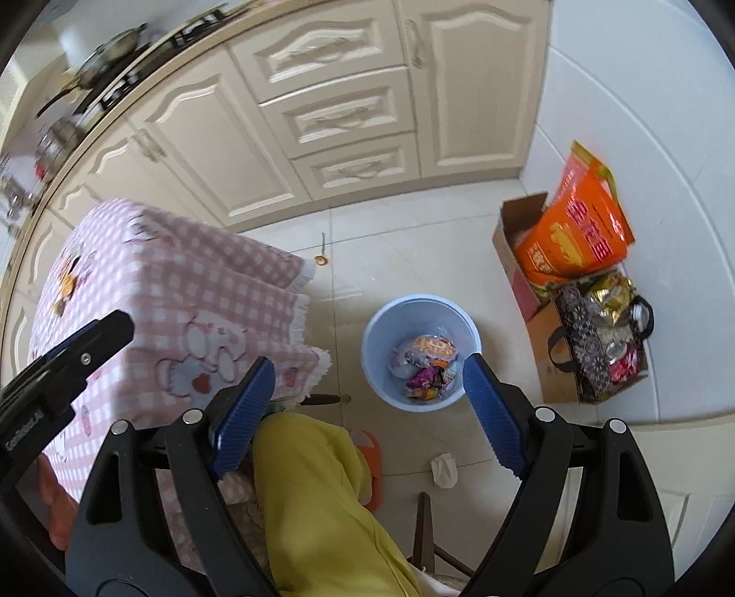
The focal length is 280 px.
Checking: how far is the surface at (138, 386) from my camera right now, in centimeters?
about 15.1 cm
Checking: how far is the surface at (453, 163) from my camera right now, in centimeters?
about 89.2 cm
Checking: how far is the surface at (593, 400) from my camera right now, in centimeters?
about 41.2 cm
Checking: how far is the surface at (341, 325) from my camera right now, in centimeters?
about 88.7 cm
